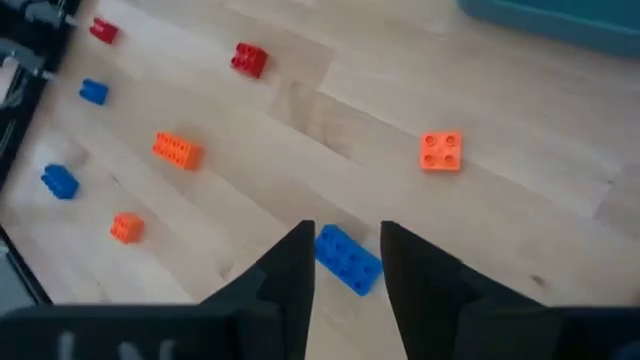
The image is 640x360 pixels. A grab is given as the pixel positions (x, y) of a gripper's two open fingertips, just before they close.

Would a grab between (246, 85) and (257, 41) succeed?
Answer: Yes

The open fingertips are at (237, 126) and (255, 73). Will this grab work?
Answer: No

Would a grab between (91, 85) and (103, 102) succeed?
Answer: Yes

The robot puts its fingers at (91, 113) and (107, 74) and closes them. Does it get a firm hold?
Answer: Yes

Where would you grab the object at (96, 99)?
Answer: [[93, 107], [104, 79]]

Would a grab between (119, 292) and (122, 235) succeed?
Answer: No

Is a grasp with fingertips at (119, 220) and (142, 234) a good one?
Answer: Yes

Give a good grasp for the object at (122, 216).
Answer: [[127, 255], [133, 200]]

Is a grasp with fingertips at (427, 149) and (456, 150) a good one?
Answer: No

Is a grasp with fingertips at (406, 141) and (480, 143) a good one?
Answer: Yes

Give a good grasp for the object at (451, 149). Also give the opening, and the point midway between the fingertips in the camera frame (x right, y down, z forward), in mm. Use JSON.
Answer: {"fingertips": [[410, 154], [474, 153]], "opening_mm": 53, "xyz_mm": [109, -23, 284]}

